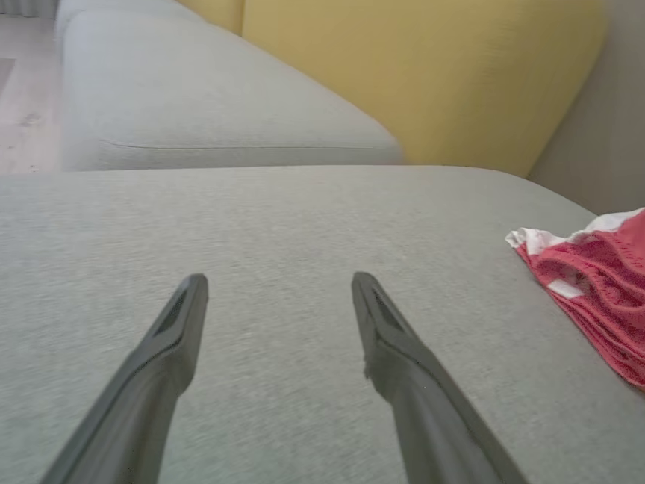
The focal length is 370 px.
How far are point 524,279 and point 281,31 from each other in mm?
1130

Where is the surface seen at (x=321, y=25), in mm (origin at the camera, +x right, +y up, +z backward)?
(-4, 564, -968)

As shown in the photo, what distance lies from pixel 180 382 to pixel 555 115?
0.881 metres

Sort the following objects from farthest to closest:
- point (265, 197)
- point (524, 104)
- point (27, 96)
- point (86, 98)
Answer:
point (27, 96) → point (524, 104) → point (86, 98) → point (265, 197)

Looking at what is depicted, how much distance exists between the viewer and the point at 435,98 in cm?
70.2

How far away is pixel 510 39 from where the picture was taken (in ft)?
2.025

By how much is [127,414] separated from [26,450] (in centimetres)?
9.8

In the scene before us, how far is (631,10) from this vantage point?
2.337 feet

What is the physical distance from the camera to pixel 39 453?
4.42 inches

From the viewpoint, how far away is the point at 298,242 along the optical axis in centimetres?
25.6

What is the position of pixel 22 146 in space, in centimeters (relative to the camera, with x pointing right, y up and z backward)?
(-89.6, 29.0, -98.7)

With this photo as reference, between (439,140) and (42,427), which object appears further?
(439,140)

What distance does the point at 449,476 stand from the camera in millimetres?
58

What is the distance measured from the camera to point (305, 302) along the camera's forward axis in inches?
8.16

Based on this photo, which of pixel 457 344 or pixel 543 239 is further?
pixel 543 239

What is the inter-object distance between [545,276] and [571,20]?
558 mm

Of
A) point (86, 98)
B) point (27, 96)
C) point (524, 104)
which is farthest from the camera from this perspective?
point (27, 96)

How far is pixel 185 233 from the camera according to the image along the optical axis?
0.767ft

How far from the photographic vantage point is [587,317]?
26.4 cm

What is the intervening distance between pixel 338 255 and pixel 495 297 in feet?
0.369

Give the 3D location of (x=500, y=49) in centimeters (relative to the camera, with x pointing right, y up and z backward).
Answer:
(28.5, 31.0, -62.5)

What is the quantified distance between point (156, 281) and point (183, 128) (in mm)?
353

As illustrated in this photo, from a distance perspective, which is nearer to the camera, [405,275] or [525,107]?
[405,275]
